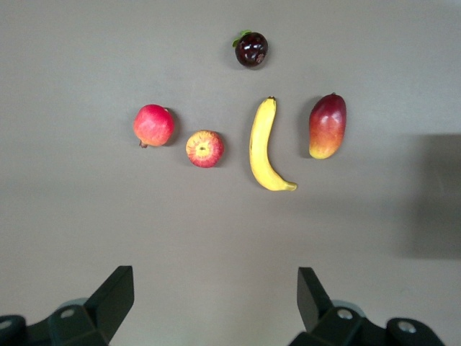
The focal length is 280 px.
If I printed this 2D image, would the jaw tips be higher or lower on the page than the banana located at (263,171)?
lower
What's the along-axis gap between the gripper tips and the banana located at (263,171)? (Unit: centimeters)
39.5 cm
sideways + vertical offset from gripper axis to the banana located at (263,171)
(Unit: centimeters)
right 7.0 cm and up 3.8 cm
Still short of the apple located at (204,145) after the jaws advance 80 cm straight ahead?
no
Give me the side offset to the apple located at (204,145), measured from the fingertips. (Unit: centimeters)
left 4.4 cm
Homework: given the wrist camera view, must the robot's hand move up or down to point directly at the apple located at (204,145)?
up
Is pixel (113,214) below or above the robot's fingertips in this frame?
above
